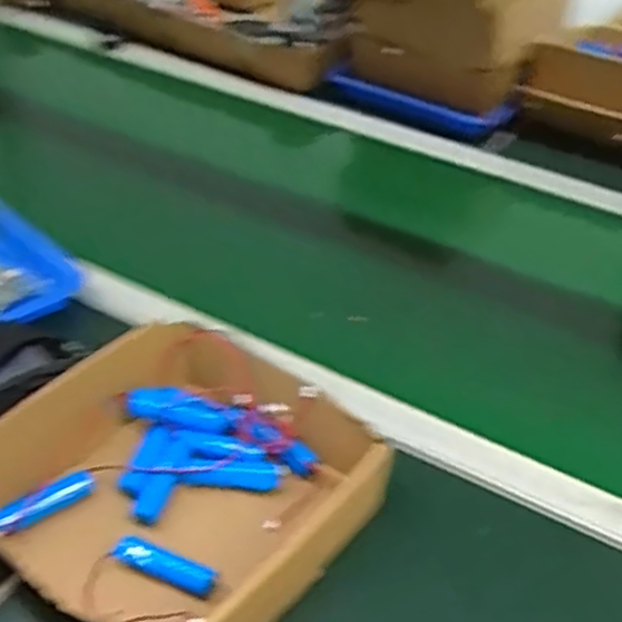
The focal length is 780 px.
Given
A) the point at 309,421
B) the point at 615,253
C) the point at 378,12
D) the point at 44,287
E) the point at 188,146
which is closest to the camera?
the point at 309,421

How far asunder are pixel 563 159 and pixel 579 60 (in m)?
0.124

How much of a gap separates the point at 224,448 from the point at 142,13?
844 mm

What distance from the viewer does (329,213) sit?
39.68 inches

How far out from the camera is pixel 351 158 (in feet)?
3.776

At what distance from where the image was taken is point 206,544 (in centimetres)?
51.6

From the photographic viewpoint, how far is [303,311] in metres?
1.119

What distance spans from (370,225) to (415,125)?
0.487 ft

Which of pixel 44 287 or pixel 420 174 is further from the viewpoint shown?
pixel 420 174

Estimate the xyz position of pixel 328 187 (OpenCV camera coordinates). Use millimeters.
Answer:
(28, -178, 1207)

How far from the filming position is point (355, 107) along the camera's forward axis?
1064 millimetres

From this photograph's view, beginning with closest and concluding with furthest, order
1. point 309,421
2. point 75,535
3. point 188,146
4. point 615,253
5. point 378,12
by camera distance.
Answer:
1. point 75,535
2. point 309,421
3. point 615,253
4. point 378,12
5. point 188,146

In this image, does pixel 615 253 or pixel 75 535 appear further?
pixel 615 253

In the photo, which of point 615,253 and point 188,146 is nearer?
point 615,253

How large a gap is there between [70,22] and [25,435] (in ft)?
3.045

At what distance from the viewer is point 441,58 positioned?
1.025m

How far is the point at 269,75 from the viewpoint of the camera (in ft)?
3.719

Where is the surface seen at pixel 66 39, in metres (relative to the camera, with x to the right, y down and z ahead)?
(-0.375, -0.410, 1.291)

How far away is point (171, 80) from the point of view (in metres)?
1.187

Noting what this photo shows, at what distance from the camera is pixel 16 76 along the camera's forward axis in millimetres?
1426

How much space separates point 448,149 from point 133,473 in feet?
2.128

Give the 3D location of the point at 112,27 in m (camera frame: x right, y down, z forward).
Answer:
(-0.298, -0.420, 1.265)

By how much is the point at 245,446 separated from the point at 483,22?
0.645 meters
